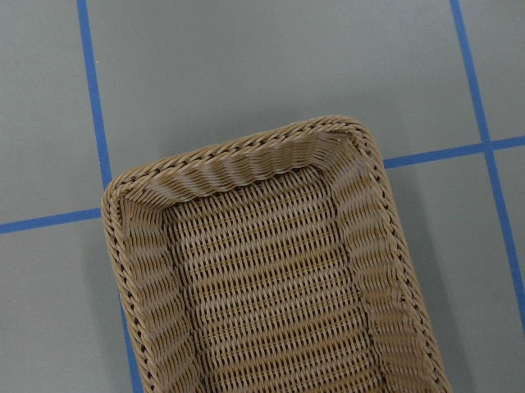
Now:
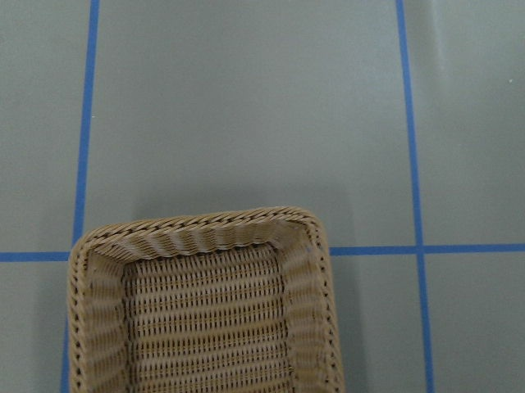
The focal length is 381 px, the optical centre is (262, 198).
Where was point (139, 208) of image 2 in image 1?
[166, 149]
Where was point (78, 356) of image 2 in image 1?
[132, 306]
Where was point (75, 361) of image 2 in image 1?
[130, 311]
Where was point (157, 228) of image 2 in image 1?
[185, 163]
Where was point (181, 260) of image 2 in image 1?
[220, 198]
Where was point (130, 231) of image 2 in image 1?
[157, 171]
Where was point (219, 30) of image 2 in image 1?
out of view
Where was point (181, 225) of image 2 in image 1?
[210, 156]
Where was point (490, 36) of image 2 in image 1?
out of view
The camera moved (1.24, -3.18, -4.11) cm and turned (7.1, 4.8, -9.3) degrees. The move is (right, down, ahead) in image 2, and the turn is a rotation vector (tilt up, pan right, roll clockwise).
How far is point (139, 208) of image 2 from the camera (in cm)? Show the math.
In image 1: (166, 149)
Lens distortion: small
With the camera's turn undone = (166, 149) rotated by (-7.1, -4.8, 9.3) degrees = (138, 178)
Shift in y = 178 - 208 = -30 px
Pixels from centre = 178 - 198 = -20 px
Depth = (focal length · move down - pixels from centre · move ahead) / shift = (381 · (-3.18) - (-20) · (-4.11)) / (-30) = (-1211.58 - 82.2) / (-30) = -1293.78 / (-30) = 43.1 cm
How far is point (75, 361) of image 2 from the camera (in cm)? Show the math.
In image 1: (130, 311)
Lens distortion: small
With the camera's turn undone = (130, 311) rotated by (-7.1, -4.8, 9.3) degrees = (64, 342)
Shift in y = 342 - 361 = -19 px
Pixels from centre = 342 - 198 = 144 px
Depth = (focal length · move down - pixels from centre · move ahead) / shift = (381 · (-3.18) - 144 · (-4.11)) / (-19) = (-1211.58 - (-591.84)) / (-19) = -619.74 / (-19) = 32.6 cm
